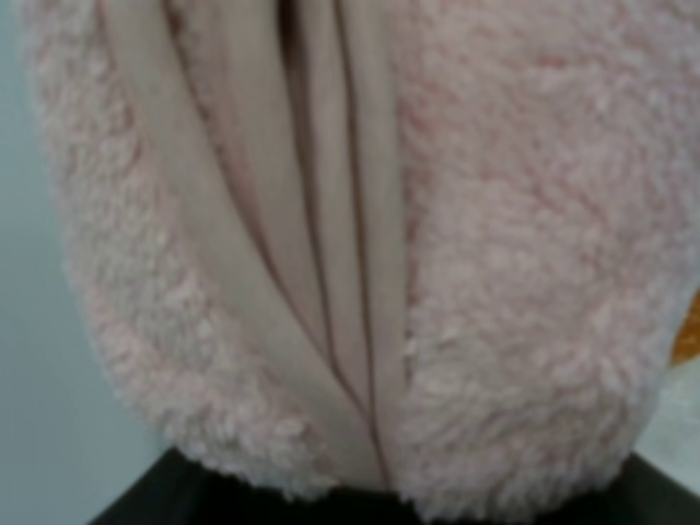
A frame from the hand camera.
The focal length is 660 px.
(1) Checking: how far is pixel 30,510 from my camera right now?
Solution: Approx. 32.0 cm.
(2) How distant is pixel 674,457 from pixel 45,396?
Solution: Approx. 27.4 cm.
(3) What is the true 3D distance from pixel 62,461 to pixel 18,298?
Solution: Approx. 8.4 cm.
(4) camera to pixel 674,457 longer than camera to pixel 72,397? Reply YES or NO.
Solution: NO.
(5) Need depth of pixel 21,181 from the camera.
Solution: Approx. 31.1 cm.
